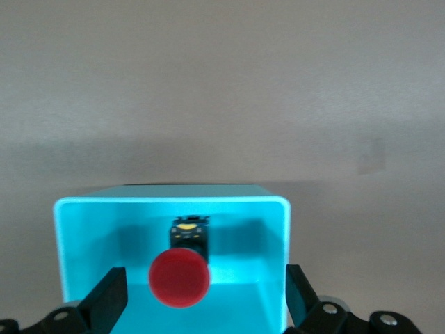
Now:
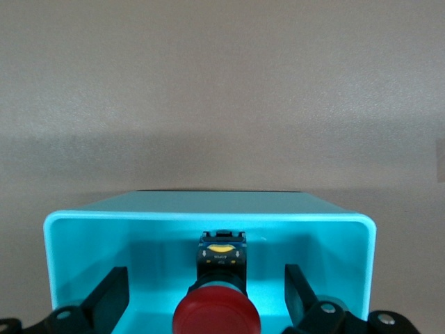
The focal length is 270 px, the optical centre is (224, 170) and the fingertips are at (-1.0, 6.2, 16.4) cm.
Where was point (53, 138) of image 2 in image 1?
[54, 143]
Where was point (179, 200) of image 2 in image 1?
[155, 190]
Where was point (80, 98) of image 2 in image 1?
[76, 112]
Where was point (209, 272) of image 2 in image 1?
[177, 243]
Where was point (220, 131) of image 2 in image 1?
[189, 137]
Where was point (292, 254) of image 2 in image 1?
[246, 234]
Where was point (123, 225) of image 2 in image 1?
[113, 210]
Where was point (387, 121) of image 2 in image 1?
[318, 128]
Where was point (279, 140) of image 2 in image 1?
[235, 144]
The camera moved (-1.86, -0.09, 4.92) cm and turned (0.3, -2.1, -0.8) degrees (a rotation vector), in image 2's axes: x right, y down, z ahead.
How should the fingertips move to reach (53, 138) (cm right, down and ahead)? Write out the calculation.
Match in image 1: (54, 143)
Lens distortion: small
Without the rotation = (54, 143) rotated by (-0.3, 2.1, 0.8) degrees = (68, 143)
Disparity in x = 68 − 53 = 15 px
Pixels from centre = 68 − 224 = -156 px
Depth = (focal length × move right − pixels from centre × move ahead) ÷ disparity = (270 × (-1.86) − (-156) × 4.92) ÷ 15 = (-502.2 − (-767.52)) ÷ 15 = 265.32 ÷ 15 = 17.7 cm
Right of the camera = (x − centre x) × depth ÷ focal length = (53 − 224) × 17.7 ÷ 270 = -11.2 cm
Down from the camera = (y − centre y) × depth ÷ focal length = (138 − 170) × 17.7 ÷ 270 = -2.1 cm
From the fingertips = (right, down, depth) − fingertips = (-11.2, -2.1, 17.7) − (-1.0, 6.2, 16.4) = (-10.2, -8.3, 1.3) cm
Between the fingers? no
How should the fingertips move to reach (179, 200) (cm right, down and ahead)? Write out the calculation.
Match in image 1: (155, 190)
Lens distortion: small
Without the rotation = (155, 190) rotated by (-0.3, 2.1, 0.8) degrees = (165, 190)
Disparity in x = 165 − 179 = -14 px
Pixels from centre = 165 − 224 = -59 px
Depth = (focal length × move right − pixels from centre × move ahead) ÷ disparity = (270 × (-1.86) − (-59) × 4.92) ÷ (-14) = (-502.2 − (-290.28)) ÷ (-14) = -211.92 ÷ (-14) = 15.1 cm
Right of the camera = (x − centre x) × depth ÷ focal length = (179 − 224) × 15.1 ÷ 270 = -2.5 cm
Down from the camera = (y − centre y) × depth ÷ focal length = (200 − 170) × 15.1 ÷ 270 = 1.7 cm
From the fingertips = (right, down, depth) − fingertips = (-2.5, 1.7, 15.1) − (-1.0, 6.2, 16.4) = (-1.5, -4.5, -1.3) cm
Between the fingers? no
